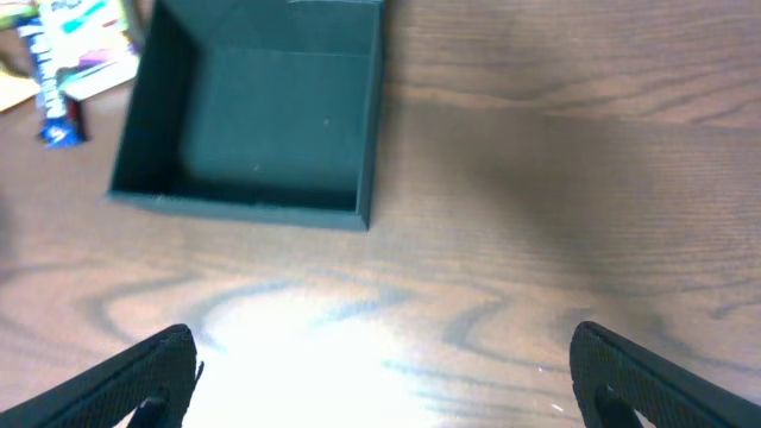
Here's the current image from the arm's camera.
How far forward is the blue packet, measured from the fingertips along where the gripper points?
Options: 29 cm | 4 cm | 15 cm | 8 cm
29 cm
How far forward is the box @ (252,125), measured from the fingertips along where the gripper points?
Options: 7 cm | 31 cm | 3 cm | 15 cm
31 cm
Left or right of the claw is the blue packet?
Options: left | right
left
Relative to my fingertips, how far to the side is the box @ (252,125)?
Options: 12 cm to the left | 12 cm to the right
12 cm to the left
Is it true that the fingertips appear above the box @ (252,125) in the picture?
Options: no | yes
no
